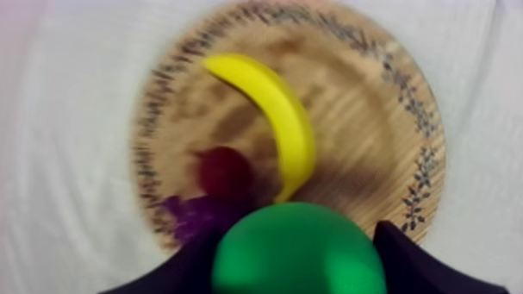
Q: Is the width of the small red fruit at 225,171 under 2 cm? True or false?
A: False
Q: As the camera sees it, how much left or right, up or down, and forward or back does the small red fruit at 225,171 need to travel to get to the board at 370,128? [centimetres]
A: Right by 13.6 cm, up by 4.0 cm, forward by 1.6 cm
